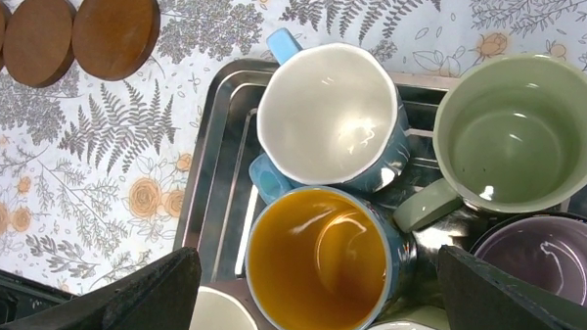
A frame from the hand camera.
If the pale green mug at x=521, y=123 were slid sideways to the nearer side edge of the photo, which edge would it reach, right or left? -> Right
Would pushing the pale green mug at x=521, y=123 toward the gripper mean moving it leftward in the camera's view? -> Yes
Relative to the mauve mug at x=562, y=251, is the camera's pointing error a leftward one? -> Yes
